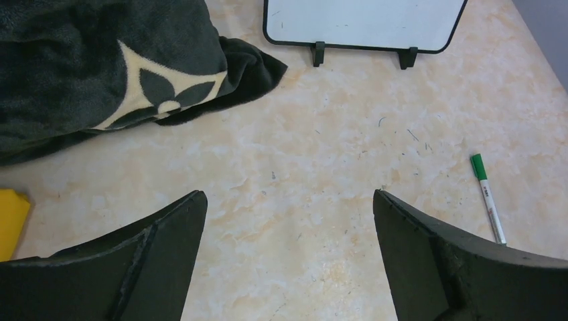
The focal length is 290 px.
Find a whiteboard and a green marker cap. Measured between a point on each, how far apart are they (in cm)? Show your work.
Whiteboard: at (381, 23), depth ≈ 42.1 cm
Green marker cap: at (476, 158), depth ≈ 44.1 cm
Gap in the image plane ≈ 25.0 cm
Depth gap = 44.1 − 42.1 = 2.0 cm
Total distance = √(gap in the image plane² + depth gap²) = √(25.0² + 2.0²) = 25.1 cm
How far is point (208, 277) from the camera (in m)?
0.317
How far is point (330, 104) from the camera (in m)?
0.425
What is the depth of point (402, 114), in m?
0.448
